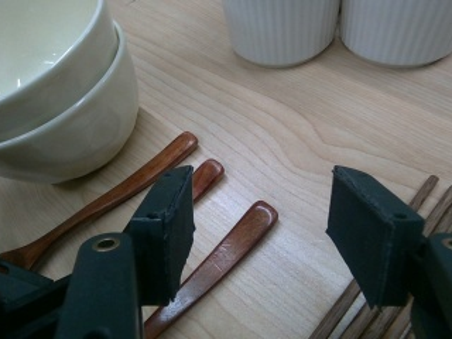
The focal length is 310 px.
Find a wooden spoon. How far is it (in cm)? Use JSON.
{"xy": [256, 222], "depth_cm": 15.9}
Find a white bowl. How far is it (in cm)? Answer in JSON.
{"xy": [28, 50], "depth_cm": 20.6}
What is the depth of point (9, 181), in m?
0.217
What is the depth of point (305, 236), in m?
0.158
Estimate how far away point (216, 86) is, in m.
0.236
